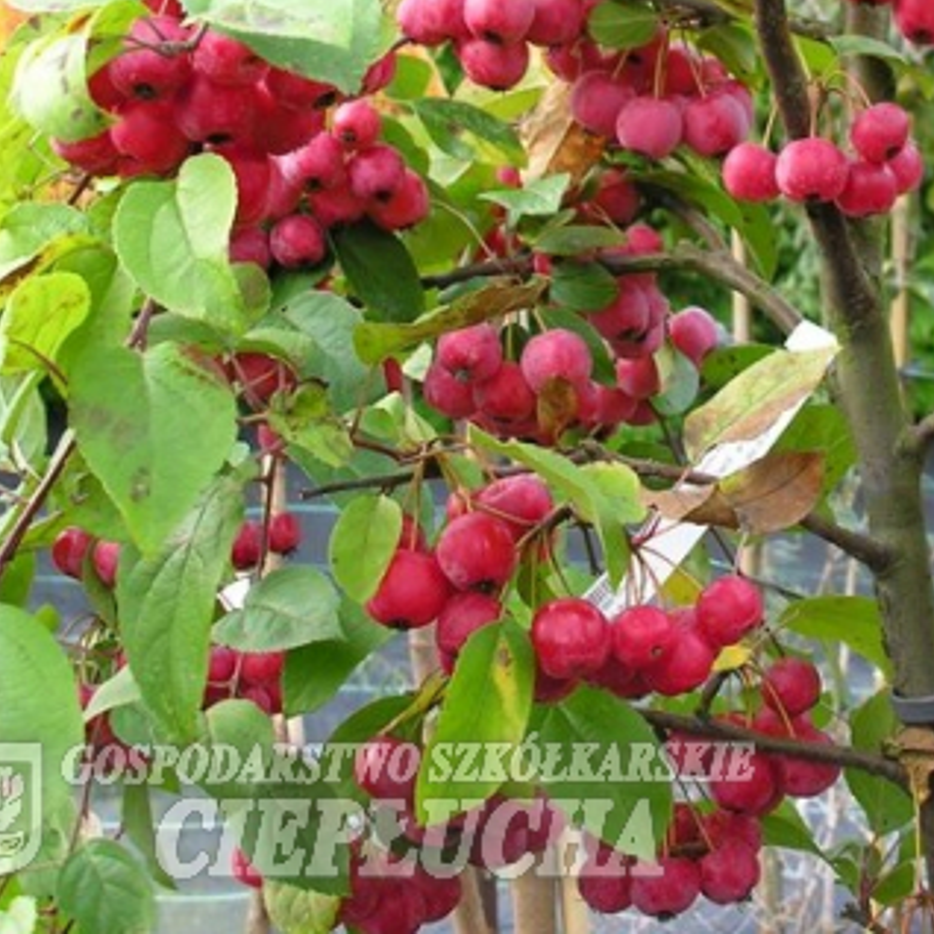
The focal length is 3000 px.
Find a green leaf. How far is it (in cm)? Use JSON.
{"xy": [180, 609], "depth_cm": 66.5}
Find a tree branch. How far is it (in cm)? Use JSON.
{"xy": [776, 744], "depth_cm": 81.4}
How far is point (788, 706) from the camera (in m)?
0.85
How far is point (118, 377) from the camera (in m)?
0.63
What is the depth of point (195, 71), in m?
0.64
